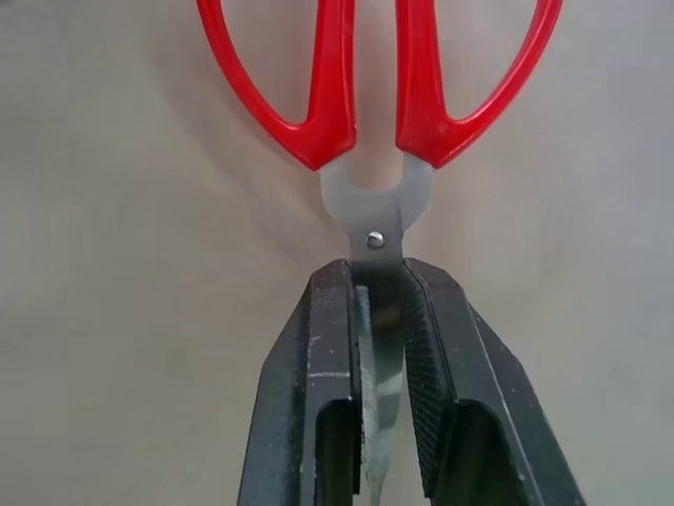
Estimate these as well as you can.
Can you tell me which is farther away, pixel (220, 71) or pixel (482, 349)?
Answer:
pixel (220, 71)
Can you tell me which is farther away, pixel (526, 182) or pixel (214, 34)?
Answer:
pixel (526, 182)
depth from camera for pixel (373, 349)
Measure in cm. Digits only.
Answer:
9.2
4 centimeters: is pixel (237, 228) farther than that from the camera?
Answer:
yes
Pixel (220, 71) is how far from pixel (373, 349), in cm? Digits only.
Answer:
7.6
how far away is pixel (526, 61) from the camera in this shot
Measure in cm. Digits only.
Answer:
10.0
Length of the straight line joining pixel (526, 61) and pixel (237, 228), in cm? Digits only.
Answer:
8.0
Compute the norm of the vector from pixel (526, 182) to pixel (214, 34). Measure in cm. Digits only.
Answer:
8.8
